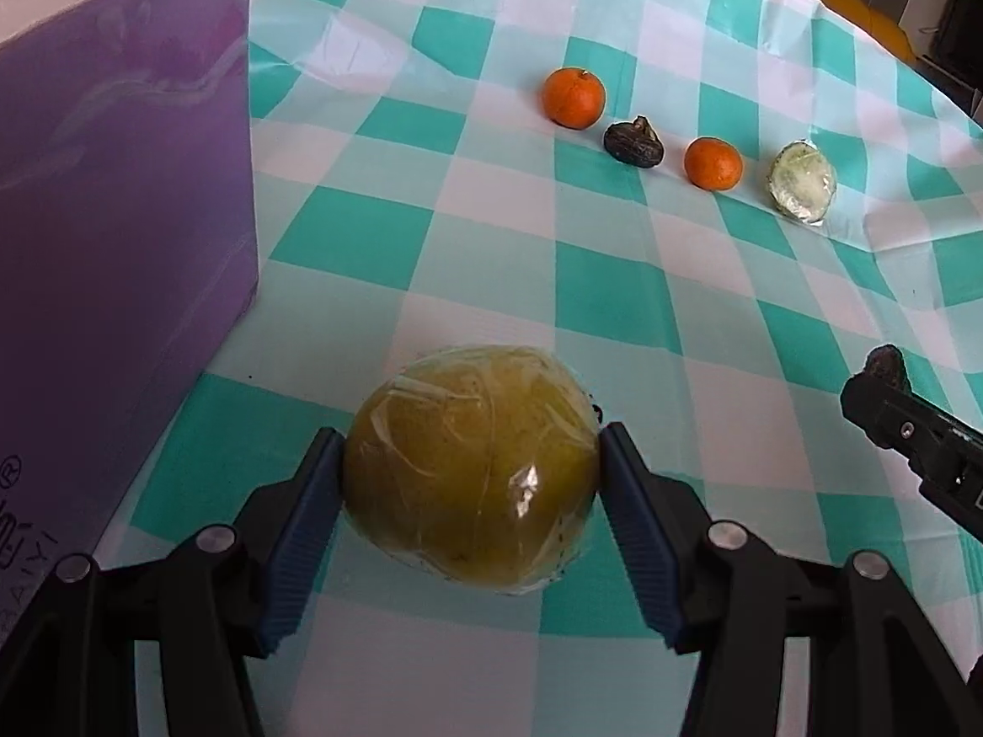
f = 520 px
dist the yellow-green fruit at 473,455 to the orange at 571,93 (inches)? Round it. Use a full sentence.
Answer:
As the crow flies, the yellow-green fruit at 473,455 to the orange at 571,93 is 11 inches.
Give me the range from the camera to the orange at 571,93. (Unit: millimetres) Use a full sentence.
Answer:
The distance between the lens and the orange at 571,93 is 319 millimetres.
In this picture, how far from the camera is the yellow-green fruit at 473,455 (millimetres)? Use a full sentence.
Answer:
The distance from the camera to the yellow-green fruit at 473,455 is 100 millimetres.
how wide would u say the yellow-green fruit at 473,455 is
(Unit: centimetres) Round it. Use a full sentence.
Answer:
To fit around the yellow-green fruit at 473,455, the fingers should spread 5 centimetres.
